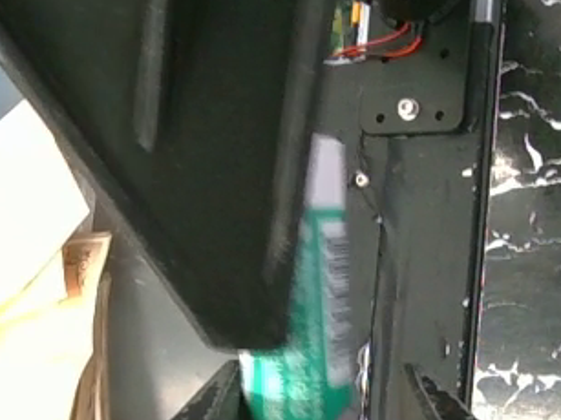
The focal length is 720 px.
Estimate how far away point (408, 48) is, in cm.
46.0
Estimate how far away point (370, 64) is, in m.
0.473
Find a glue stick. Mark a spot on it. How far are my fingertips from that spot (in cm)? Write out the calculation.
Where the fingertips would meet: pixel (325, 377), depth ≈ 14.9 cm
Glue stick: pixel (296, 386), depth ≈ 12.3 cm
Forward = object depth - fingertip depth = 12.3 - 14.9 = -2.6 cm
Right of the fingertips ≈ -0.5 cm
Down from the fingertips ≈ -0.2 cm
Distance = sqrt(forward^2 + right^2 + down^2) = sqrt((-2.6)^2 + (-0.5)^2 + (-0.2)^2) = 2.7 cm
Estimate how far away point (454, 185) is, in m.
0.448
